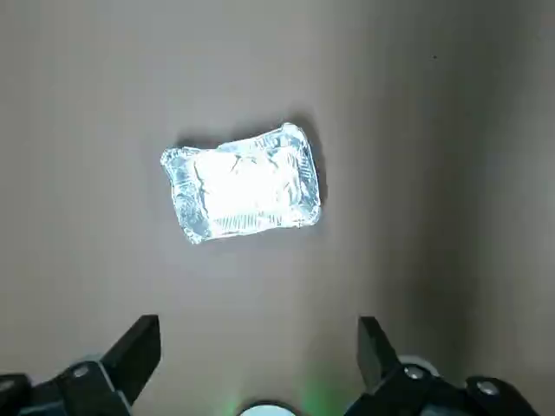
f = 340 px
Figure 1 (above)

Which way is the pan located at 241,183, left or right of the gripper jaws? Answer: left
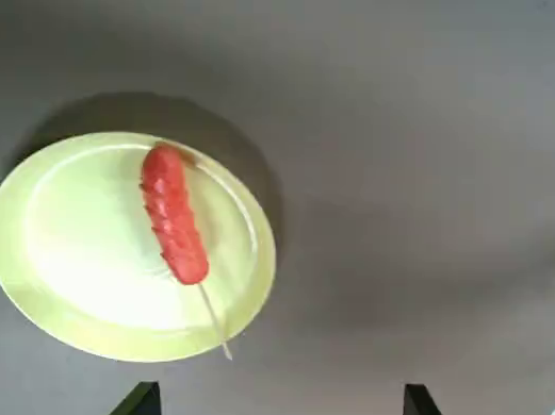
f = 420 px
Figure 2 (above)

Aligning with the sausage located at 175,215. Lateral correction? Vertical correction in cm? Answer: 7.4 cm to the left / 6.4 cm up
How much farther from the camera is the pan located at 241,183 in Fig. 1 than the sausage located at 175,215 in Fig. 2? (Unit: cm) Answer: 28.9 cm
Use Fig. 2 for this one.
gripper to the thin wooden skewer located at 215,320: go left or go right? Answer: left
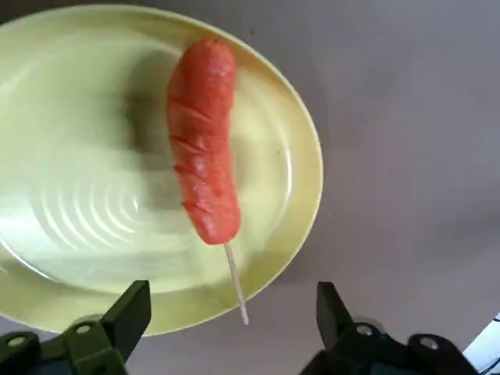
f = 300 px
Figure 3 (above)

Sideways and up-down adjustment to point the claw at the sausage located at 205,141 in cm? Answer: 1.0 cm to the left / 7.5 cm up
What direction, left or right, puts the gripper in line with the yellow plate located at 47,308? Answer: left
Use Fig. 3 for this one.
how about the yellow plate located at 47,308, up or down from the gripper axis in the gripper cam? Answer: down
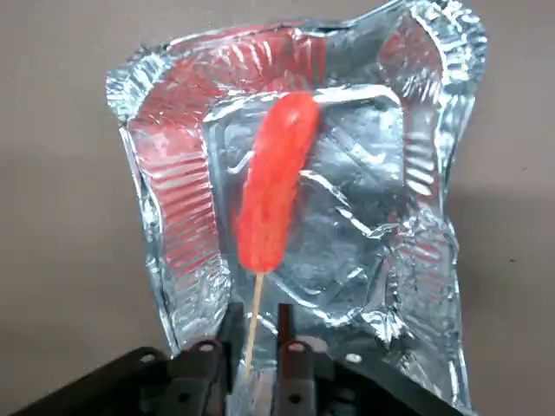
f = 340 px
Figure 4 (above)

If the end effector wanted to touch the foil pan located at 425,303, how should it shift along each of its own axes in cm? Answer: 8.0 cm to the right / 0.5 cm up / 1.0 cm forward
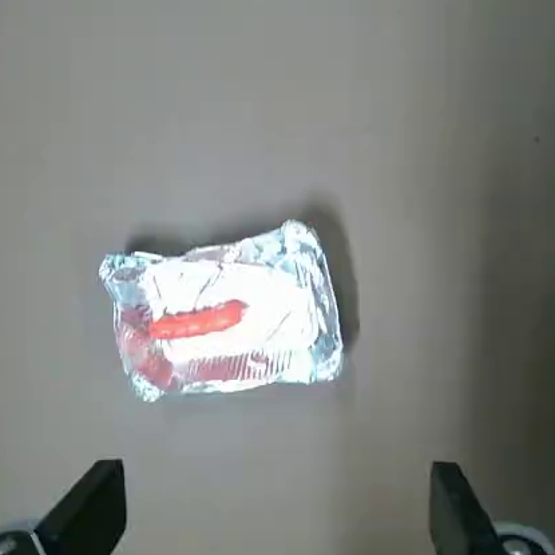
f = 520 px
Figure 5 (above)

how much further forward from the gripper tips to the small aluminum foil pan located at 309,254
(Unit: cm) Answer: ~35.1 cm
